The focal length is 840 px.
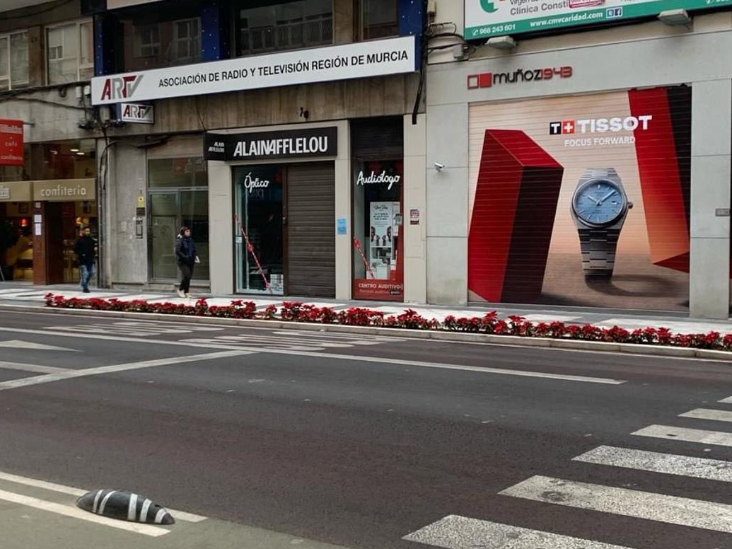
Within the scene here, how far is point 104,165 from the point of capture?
2464 cm

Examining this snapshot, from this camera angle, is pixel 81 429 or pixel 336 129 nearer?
pixel 81 429

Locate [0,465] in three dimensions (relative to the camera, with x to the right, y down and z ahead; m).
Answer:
(-2.75, 1.43, 6.34)

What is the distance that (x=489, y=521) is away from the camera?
500 cm

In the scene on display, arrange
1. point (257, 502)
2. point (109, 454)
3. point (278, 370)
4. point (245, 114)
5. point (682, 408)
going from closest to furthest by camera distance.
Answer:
1. point (257, 502)
2. point (109, 454)
3. point (682, 408)
4. point (278, 370)
5. point (245, 114)

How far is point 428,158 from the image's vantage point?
19179 mm

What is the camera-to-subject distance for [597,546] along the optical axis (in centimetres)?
459

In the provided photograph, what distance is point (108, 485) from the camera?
580 centimetres

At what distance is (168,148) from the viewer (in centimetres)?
2371

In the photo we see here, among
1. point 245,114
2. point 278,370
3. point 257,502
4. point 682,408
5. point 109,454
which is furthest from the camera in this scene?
point 245,114

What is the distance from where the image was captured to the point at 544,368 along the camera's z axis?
10.7m

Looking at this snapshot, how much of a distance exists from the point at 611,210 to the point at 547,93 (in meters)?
2.79

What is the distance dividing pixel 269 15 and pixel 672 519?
63.5 feet

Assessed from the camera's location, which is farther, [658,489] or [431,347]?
[431,347]

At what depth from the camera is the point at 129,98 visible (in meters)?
23.2

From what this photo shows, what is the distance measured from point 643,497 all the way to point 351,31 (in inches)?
653

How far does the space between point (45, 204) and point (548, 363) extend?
65.9 ft

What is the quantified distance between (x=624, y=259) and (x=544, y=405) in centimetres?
950

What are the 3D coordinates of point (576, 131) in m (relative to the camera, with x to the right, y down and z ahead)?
(4.38, -2.98, 17.43)

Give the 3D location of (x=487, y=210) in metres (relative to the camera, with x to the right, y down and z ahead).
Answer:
(2.68, -1.41, 18.55)

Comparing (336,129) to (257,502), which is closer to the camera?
(257,502)

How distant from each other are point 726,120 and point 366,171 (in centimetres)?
823

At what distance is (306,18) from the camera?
21181mm
